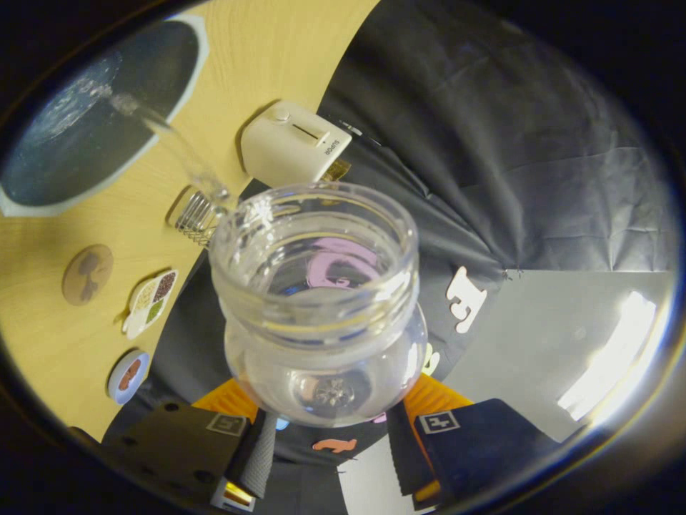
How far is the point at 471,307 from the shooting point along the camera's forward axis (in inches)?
44.36

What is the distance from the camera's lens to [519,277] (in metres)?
1.195

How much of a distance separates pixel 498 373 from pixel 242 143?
6.182 feet

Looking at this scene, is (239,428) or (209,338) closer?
(239,428)

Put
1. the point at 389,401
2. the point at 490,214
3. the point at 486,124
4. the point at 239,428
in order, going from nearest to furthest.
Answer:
the point at 239,428
the point at 389,401
the point at 486,124
the point at 490,214

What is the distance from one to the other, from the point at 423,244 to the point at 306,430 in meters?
1.098

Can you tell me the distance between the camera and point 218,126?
0.245 m

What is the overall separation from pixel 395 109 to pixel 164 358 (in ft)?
4.436

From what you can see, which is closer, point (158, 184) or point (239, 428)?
point (239, 428)

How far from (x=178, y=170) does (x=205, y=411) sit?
314mm

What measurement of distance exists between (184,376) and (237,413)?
0.853 meters

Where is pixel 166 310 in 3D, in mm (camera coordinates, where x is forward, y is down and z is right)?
(458, 148, -449)

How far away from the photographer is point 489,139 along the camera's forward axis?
65.8 centimetres

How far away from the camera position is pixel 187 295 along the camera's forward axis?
2.109ft

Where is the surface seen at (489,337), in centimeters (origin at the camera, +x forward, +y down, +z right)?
(112.3, 53.7, 88.3)

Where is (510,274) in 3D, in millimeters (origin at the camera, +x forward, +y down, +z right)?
(1187, 106, 1044)

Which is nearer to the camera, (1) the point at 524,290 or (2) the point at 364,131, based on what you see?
(2) the point at 364,131

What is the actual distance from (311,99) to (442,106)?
1.621ft

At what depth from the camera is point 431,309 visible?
100.8 centimetres

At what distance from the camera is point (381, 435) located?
88.0 centimetres

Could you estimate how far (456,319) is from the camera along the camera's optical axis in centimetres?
107.6

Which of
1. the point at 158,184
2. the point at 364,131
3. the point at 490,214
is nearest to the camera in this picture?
the point at 158,184

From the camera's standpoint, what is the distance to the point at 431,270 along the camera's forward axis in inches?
40.16
